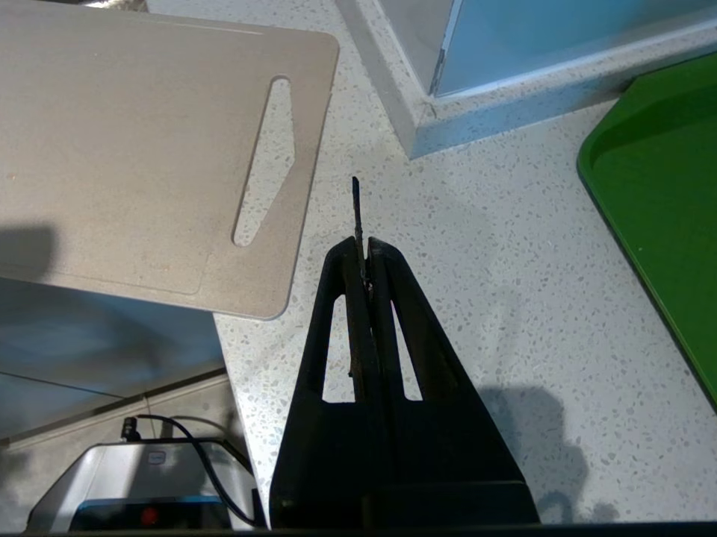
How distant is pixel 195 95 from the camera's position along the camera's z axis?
14.76 inches

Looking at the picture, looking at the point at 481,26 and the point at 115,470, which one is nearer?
the point at 481,26

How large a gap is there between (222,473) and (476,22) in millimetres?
992

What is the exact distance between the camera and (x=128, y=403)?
1.180 metres

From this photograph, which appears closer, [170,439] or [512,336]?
[512,336]

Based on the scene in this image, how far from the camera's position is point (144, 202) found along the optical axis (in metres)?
0.338

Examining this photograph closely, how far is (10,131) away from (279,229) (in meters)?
0.231

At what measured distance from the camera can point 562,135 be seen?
387mm

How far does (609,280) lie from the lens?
0.349m

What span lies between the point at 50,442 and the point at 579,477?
1347 millimetres

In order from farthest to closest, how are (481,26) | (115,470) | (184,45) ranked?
(115,470)
(184,45)
(481,26)

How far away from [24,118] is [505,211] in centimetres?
37.7

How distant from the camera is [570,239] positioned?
1.169 ft

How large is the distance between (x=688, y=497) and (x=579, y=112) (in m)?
0.278

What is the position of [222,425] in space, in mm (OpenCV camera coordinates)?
(-342, 393, 1176)

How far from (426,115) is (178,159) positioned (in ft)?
0.598

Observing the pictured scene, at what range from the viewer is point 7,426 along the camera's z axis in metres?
0.959

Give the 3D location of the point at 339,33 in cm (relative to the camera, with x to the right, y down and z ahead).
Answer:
(-1.7, -19.9, 40.7)

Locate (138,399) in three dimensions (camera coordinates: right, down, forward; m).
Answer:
(-0.561, 0.334, 1.181)

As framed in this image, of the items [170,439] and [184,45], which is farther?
[170,439]

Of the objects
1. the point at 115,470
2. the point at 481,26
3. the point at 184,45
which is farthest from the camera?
the point at 115,470

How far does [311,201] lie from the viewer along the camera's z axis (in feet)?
1.140

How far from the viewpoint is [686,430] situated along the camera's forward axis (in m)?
0.317
